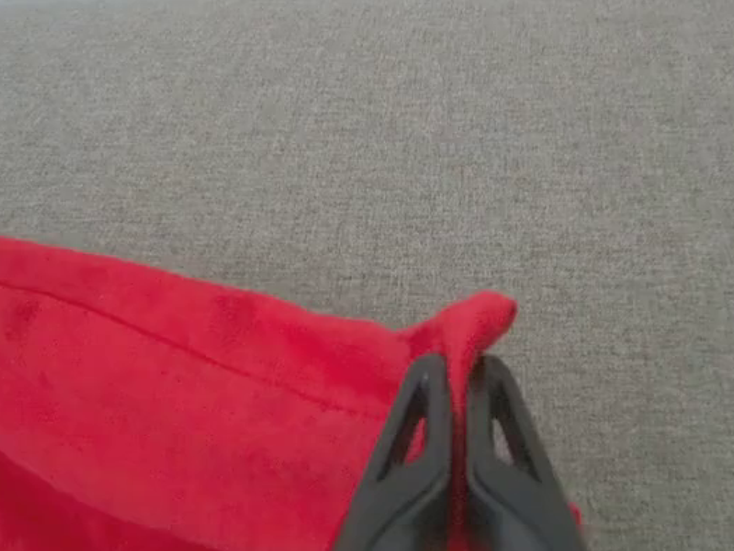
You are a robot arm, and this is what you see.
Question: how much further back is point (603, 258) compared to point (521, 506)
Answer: About 13.2 centimeters.

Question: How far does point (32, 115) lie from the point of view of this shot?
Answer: About 28.5 centimeters.

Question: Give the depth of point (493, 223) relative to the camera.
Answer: About 21.7 centimeters.

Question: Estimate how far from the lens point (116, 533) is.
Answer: About 16.7 centimeters.

